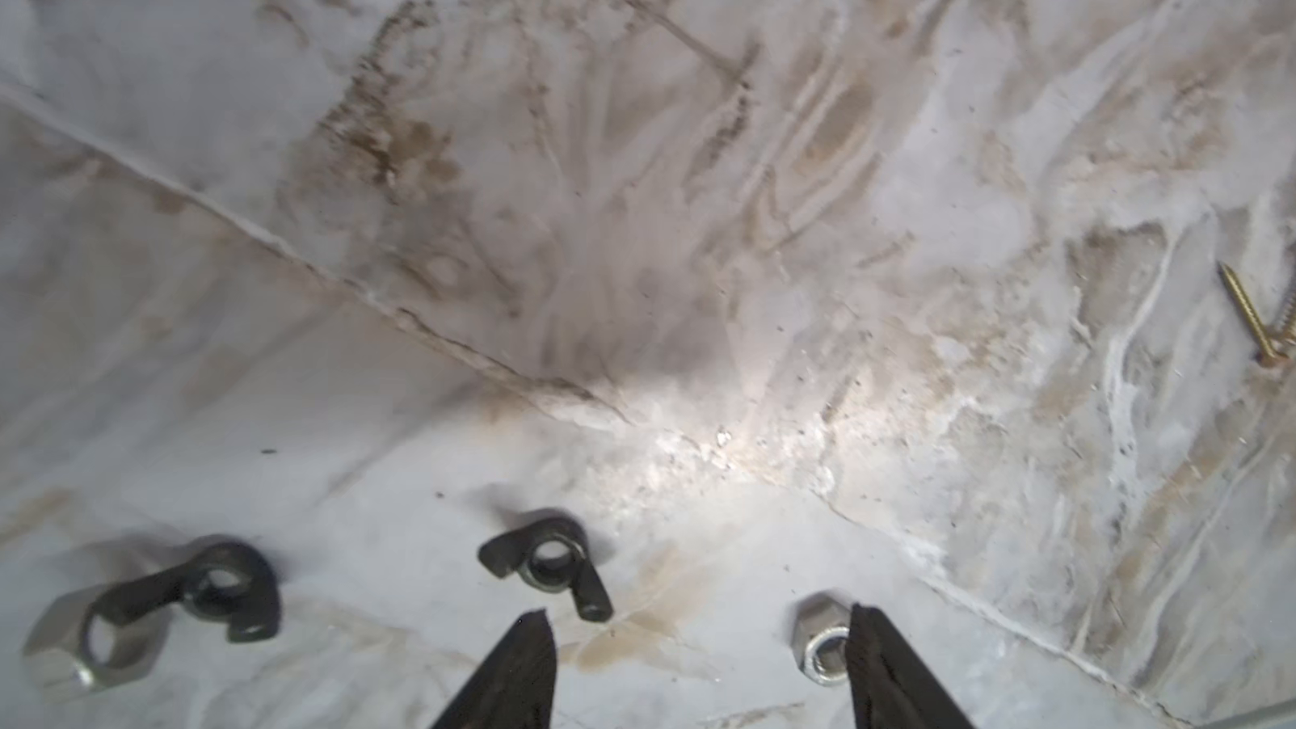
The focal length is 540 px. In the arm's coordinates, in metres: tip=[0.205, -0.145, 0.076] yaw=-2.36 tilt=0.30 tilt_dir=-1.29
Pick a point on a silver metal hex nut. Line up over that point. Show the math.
Silver metal hex nut: at (72, 668)
Going straight down, the gripper lands at: (665, 466)
Error right in the picture ≈ -0.145 m
Error up in the picture ≈ -0.031 m
Picture right, in the arm's axes = (cos(yaw), sin(yaw)) = (cos(-2.36), sin(-2.36)) = (-0.710, -0.704)
Picture up, in the arm's axes = (-sin(yaw), cos(yaw)) = (0.704, -0.710)
Move = error right * picture right + error up * picture up = -0.145 * (-0.710, -0.704) + (-0.031) * (0.704, -0.710) = (0.081, 0.124) m
Target = tip + move = (0.205, -0.145) + (0.081, 0.124) = (0.286, -0.021) m
Distance to move = sqrt(0.081^2 + 0.124^2) = 0.148 m
Lined up to begin with (within 0.02 m)? 0.148 >= 0.02, so no
